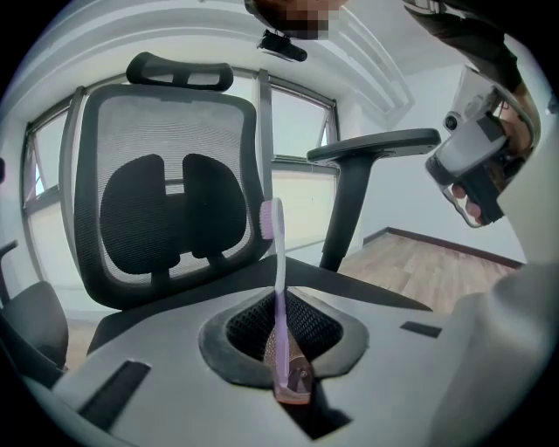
Q: How far away from the viewer does the toothbrush @ (278, 287) sit (cm)?
A: 10.5 centimeters
Q: Tell me the distance between the camera and the spot at (352, 173). (in cm)
A: 22.2 centimeters
Q: What's the straight distance from the toothbrush @ (278, 287) over to the spot at (246, 108) (cm)?
A: 55.0 centimeters
Q: How far are the spot at (352, 173) and the spot at (246, 264) from each other (cm)?
A: 34.4 centimeters
Q: How far is the spot at (188, 130) from the spot at (244, 162) (cm)?
A: 17.8 centimeters
